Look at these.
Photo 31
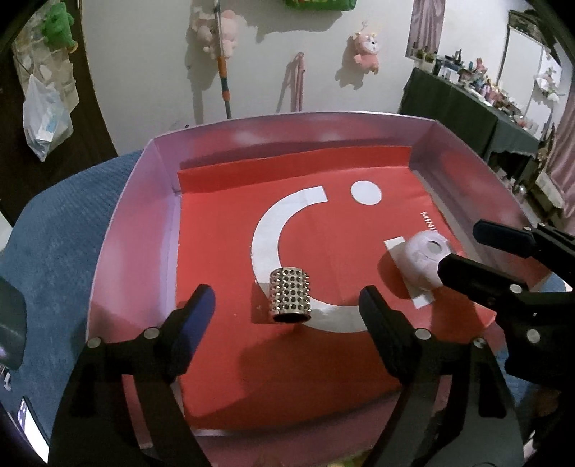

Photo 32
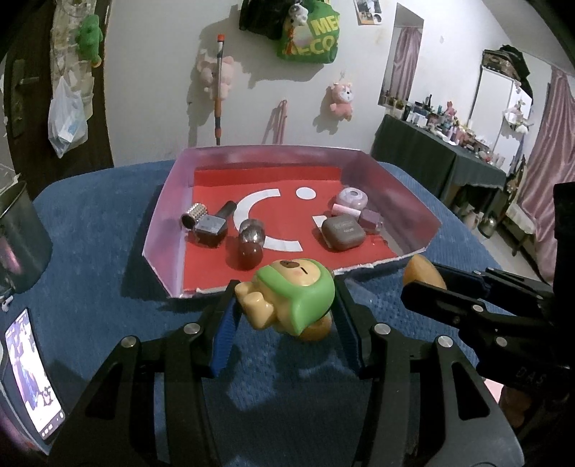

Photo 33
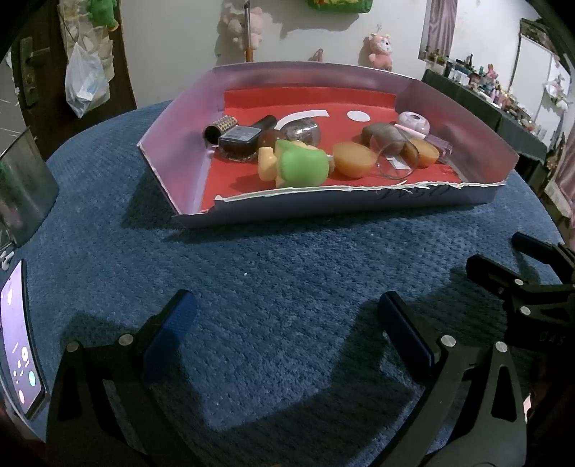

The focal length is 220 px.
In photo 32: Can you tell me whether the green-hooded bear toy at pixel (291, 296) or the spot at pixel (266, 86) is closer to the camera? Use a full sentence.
Between the spot at pixel (266, 86) and the green-hooded bear toy at pixel (291, 296), the nearer to the camera turns out to be the green-hooded bear toy at pixel (291, 296).
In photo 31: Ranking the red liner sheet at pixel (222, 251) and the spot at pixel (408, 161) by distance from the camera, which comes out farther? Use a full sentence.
From the camera's viewpoint, the farther of the red liner sheet at pixel (222, 251) and the spot at pixel (408, 161) is the spot at pixel (408, 161).
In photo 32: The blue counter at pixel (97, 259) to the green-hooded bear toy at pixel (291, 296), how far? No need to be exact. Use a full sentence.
The distance from the blue counter at pixel (97, 259) to the green-hooded bear toy at pixel (291, 296) is 10 in.
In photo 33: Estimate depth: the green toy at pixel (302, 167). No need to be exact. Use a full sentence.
Looking through the camera, the green toy at pixel (302, 167) is about 5 in away.
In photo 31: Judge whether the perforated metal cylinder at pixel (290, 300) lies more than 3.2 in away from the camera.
yes
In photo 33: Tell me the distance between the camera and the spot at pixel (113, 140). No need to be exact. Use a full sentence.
The spot at pixel (113, 140) appears at a camera distance of 10 in.
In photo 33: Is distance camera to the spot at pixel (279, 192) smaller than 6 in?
yes
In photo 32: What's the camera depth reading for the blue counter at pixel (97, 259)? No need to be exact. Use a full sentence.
In camera coordinates, the blue counter at pixel (97, 259) has a depth of 8 in.
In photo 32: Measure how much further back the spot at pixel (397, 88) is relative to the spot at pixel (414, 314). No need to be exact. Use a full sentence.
The spot at pixel (397, 88) is farther from the camera than the spot at pixel (414, 314) by 40 in.
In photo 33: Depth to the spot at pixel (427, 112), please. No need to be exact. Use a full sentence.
The depth of the spot at pixel (427, 112) is 10 in.
